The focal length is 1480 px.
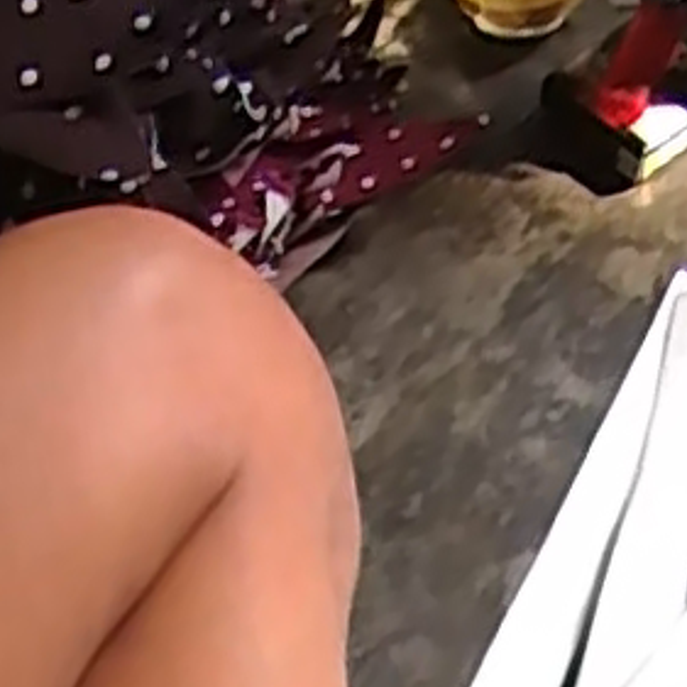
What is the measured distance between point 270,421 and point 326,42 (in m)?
0.211

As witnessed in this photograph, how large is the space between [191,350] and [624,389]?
0.213 m

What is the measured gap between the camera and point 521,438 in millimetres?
553

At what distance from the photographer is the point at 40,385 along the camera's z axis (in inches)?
15.16

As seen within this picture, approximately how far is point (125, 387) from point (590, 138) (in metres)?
0.306

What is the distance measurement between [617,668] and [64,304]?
217 mm

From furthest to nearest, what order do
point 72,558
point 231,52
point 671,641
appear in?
point 231,52 → point 671,641 → point 72,558

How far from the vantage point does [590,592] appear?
1.651ft

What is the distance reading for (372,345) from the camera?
590mm

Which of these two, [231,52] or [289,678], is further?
[231,52]

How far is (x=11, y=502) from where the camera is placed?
1.202 feet

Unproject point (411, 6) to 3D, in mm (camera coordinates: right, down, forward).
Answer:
(34, -166, 716)

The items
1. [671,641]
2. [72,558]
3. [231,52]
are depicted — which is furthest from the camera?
[231,52]

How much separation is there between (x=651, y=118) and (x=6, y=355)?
0.336m

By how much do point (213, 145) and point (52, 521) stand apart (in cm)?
19.1

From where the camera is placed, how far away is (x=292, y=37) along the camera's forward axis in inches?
21.85

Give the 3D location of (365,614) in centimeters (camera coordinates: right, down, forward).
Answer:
(0.8, 9.3, 51.7)

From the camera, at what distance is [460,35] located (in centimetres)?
69.9

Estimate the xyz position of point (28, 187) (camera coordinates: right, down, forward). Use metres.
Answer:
(-0.110, -0.055, 0.517)

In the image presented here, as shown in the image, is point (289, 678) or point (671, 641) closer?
point (289, 678)

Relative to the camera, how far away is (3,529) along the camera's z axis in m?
0.363

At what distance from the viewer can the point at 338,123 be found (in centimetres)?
59.9

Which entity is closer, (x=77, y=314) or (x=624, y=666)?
(x=77, y=314)
